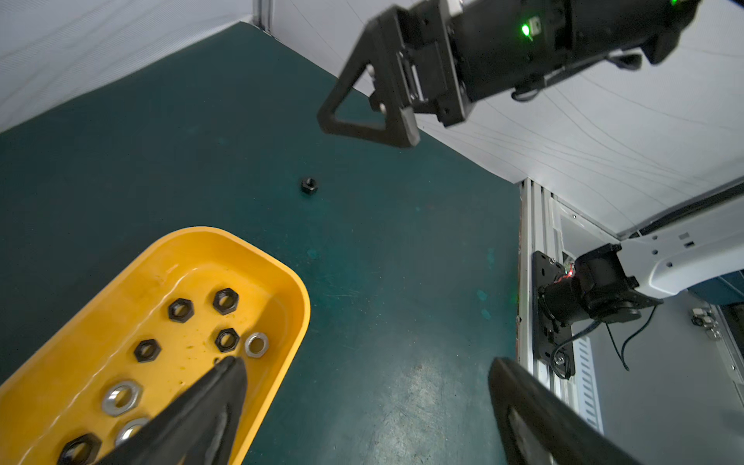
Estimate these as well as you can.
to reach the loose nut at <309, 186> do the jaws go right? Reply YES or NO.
NO
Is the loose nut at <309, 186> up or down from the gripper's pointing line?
Down
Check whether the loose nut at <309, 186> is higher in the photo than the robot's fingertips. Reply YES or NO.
YES
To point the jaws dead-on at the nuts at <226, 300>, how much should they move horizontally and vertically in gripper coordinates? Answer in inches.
6.3 inches to the left, 4.6 inches down
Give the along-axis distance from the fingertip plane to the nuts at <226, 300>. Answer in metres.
Around 0.164 metres
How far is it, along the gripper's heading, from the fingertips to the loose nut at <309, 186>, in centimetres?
Around 32.6 centimetres
